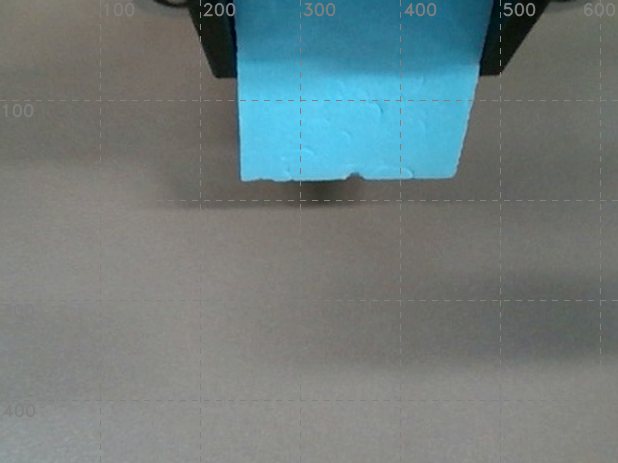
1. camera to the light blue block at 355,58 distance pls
0.142 m
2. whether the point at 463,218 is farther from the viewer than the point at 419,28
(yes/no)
Yes
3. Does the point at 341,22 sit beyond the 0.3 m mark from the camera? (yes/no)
No
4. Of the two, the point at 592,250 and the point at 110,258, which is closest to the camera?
The point at 110,258
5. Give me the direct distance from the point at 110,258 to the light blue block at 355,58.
0.102 m
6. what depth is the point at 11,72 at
0.207 m
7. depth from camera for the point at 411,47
0.141 m
